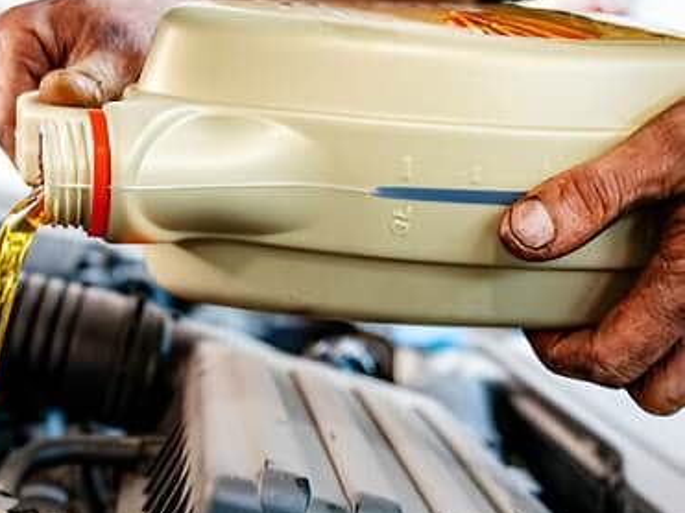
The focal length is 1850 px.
**Question:** What's the camera depth reading for the point at x=325, y=200, in centimeters? Round it. Tell me briefly.
**Answer:** It's 86 cm away.

**Question:** Let me know the depth of the black hose at pixel x=63, y=456. Answer in centimeters. Round it. Tell me briefly.
**Answer:** I'd say 104 cm.

**Question:** Could you estimate how far the point at x=654, y=294 is from the camera, in centimeters? Round it. Tell me briefly.
**Answer:** Somewhere near 89 cm.

